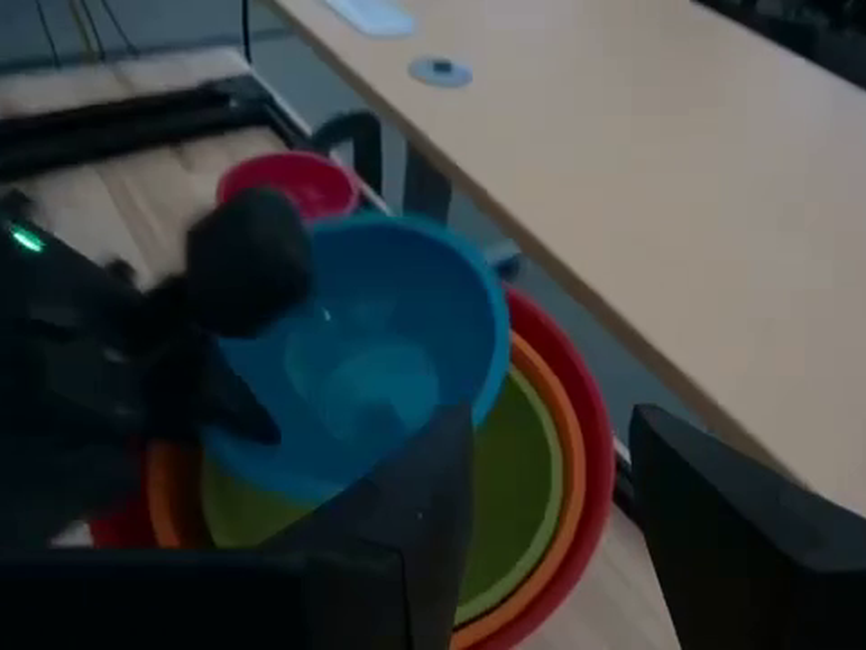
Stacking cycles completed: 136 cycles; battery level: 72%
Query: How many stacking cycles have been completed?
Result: 136 stacking cycles have been completed.
Query: How far forward is the lime green bowl near <515, 473>, measured from the fingertips along where the gripper points?
Result: 17.9 centimeters ahead.
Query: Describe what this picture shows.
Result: Dark robotic grippers are positioned around a stack of colourful nested bowls, with a smaller pinkish-red container nearby and a light-coloured table alongside.
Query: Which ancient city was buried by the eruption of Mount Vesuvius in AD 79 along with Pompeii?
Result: Herculaneum
Query: Vertical offset of the lime green bowl near <515, 473> w.r.t. gripper axis, tool frame.
Result: Target offset 13.4 centimeters down.
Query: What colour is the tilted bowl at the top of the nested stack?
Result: Blue
Query: How far does the hand have to reach forward to get level with the orange bowl near <551, 399>?
Result: 20.8 centimeters from the fingertips.
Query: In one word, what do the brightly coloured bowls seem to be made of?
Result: Plastic
